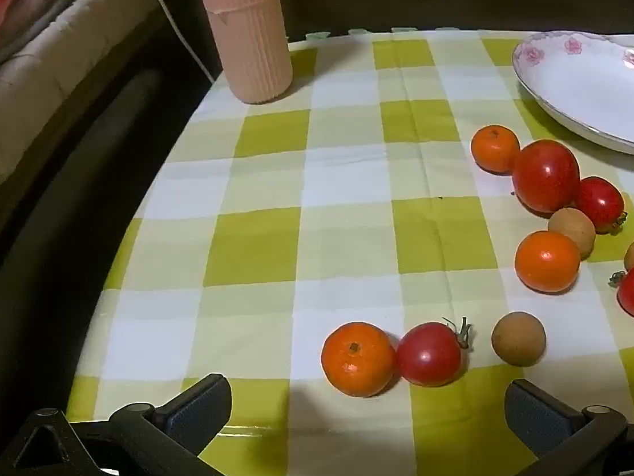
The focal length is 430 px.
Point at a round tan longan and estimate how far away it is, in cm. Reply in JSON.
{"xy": [518, 338], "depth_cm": 18.2}
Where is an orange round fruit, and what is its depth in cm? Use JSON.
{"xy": [546, 261], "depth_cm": 19.9}
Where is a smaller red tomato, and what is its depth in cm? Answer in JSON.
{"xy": [601, 203], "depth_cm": 22.2}
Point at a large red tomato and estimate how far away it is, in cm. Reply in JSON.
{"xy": [545, 175], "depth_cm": 22.3}
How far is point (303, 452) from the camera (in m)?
0.176
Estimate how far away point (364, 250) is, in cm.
23.8
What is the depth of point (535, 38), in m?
0.317
